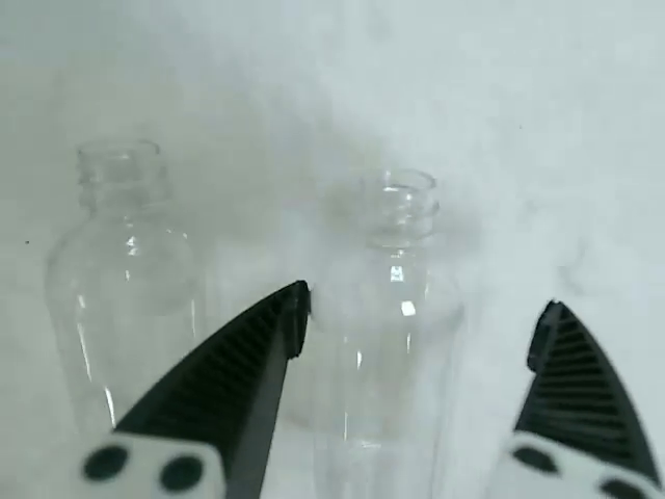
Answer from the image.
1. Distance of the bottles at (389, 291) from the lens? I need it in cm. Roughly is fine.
It's 14 centimetres away.
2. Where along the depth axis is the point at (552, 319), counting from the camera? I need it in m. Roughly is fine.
The camera is 0.11 metres from the point at (552, 319).
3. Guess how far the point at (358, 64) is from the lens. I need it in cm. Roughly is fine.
12 centimetres from the camera.
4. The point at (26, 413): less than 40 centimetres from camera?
yes
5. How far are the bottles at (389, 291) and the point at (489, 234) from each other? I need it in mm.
Best guess: 34 millimetres.
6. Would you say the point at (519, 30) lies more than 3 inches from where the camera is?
yes
